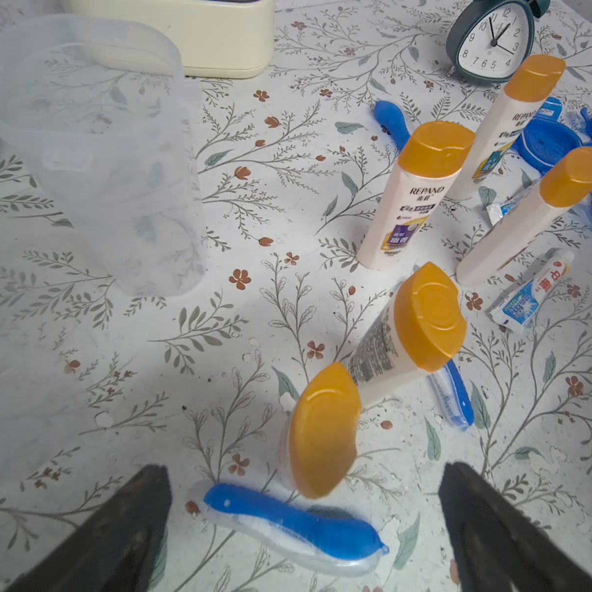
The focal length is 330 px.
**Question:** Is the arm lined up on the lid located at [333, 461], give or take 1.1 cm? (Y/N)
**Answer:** N

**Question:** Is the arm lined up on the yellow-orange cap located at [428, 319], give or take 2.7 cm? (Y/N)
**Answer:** N

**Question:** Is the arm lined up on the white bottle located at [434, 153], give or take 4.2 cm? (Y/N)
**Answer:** N

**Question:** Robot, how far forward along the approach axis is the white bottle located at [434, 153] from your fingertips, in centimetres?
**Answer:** 12.9 cm

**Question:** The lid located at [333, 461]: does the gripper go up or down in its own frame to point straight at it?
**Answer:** down

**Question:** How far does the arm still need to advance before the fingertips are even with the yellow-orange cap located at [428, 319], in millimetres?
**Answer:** 51 mm

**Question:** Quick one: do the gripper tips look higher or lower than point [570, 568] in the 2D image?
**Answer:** higher

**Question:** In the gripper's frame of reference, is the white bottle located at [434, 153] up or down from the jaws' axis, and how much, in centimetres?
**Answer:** 7.1 cm up

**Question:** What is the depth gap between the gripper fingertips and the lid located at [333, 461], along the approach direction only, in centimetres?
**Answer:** 2.1 cm

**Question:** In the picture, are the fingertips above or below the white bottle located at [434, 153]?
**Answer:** below

